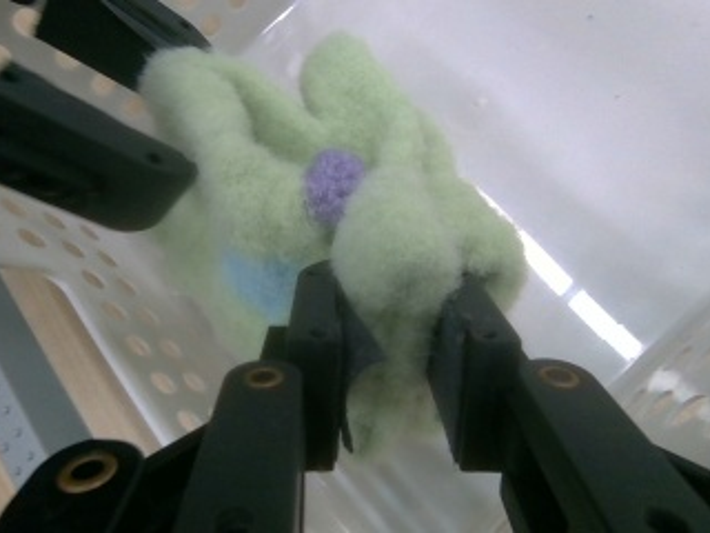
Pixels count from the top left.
closer to camera (the point at [396, 469] vs the toy at [356, 234]) = the toy at [356, 234]
the point at [544, 89] distance to camera = 173 millimeters
the point at [577, 145] range from camera = 166 millimeters
